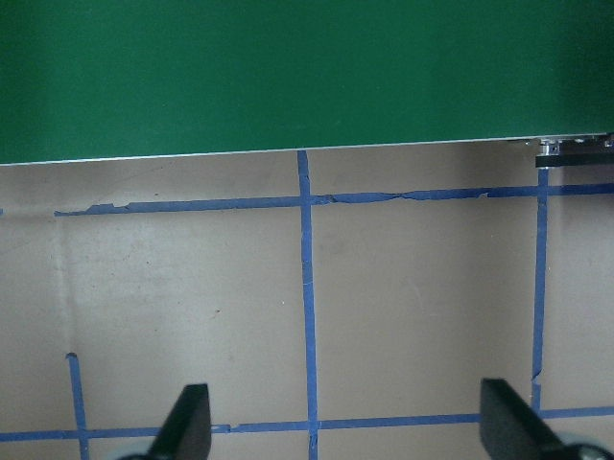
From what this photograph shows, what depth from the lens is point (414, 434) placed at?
0.48 m

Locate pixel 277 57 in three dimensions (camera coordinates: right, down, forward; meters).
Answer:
(-0.025, -0.138, 0.358)

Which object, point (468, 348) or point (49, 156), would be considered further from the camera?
point (468, 348)

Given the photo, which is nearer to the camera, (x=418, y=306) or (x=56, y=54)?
(x=56, y=54)

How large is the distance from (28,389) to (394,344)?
1.277 ft

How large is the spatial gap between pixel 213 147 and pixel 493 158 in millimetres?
270

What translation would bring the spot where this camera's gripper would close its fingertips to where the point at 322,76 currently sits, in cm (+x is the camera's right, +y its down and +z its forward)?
(-0.1, -18.2, 20.0)

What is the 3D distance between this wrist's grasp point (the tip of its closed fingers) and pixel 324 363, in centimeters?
31.8

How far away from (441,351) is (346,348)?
99 mm

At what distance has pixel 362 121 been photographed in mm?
364

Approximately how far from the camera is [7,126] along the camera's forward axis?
36.2 cm

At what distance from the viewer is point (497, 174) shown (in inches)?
17.38

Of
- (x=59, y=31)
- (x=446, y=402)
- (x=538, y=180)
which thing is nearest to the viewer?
(x=59, y=31)

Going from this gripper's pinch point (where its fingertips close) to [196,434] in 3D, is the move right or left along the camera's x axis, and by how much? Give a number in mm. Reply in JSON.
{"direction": "left", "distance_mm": 44}

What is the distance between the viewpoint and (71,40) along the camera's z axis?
0.35m

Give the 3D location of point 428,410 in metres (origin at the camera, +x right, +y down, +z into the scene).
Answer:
(0.127, 0.193, 0.475)

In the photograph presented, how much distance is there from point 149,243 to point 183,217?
45mm

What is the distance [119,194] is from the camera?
442 mm

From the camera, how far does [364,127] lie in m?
0.36

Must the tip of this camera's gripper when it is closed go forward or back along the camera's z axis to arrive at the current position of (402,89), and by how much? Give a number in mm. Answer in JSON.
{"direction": "forward", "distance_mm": 201}

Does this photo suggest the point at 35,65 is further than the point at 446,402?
No

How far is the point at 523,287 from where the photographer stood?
1.501ft

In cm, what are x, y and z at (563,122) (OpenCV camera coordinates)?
(20.8, -8.8, 36.4)

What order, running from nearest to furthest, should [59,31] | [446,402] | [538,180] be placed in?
[59,31], [538,180], [446,402]

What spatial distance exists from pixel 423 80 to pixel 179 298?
31.0cm

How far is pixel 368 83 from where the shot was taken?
0.36 m

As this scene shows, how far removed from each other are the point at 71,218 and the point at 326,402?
322 millimetres
